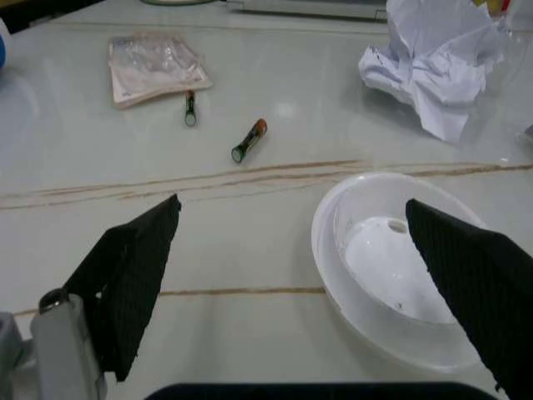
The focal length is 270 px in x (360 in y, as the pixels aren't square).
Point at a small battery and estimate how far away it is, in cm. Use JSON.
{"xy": [258, 131], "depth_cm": 21.9}
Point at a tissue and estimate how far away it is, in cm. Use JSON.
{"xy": [445, 47], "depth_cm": 26.5}
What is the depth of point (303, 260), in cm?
15.0
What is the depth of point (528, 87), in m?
0.283
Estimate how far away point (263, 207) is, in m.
0.177
